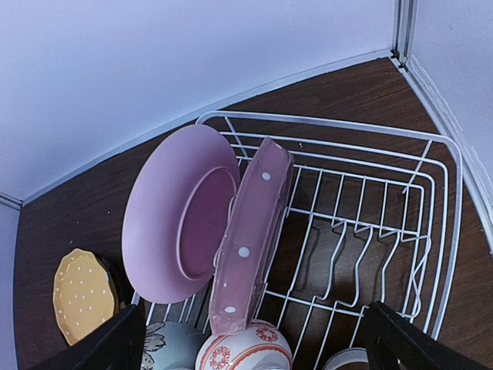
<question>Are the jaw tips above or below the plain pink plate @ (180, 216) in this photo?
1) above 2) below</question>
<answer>2) below</answer>
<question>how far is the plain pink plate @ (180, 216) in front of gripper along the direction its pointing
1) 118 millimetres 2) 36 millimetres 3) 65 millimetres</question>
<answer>1) 118 millimetres</answer>
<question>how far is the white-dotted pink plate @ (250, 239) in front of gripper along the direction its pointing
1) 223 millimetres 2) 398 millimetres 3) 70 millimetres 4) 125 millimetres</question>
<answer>3) 70 millimetres</answer>
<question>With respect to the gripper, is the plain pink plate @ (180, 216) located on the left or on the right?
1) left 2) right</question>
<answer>1) left</answer>
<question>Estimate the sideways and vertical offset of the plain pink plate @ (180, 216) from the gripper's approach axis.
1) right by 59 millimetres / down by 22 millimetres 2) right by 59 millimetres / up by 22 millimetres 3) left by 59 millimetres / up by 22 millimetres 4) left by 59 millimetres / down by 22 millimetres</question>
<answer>4) left by 59 millimetres / down by 22 millimetres</answer>
